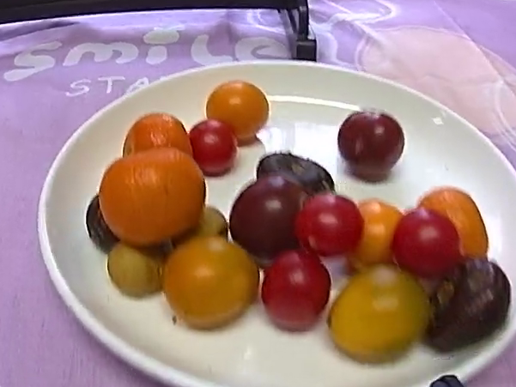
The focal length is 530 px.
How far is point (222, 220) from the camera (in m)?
0.241
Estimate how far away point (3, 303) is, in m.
0.245
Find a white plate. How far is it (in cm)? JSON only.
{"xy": [255, 368], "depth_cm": 21.5}
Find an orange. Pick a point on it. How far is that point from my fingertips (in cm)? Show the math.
Where the fingertips would meet: at (211, 375), depth: about 13.1 cm
Orange: at (155, 190), depth: about 21.5 cm
Ahead = object depth - fingertip depth = 21.5 - 13.1 = 8.4 cm
Right of the fingertips: about -2.3 cm
Down from the fingertips: about -5.4 cm
Distance = sqrt(ahead^2 + right^2 + down^2) = sqrt(8.4^2 + (-2.3)^2 + (-5.4)^2) = 10.2 cm
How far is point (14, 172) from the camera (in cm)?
31.2
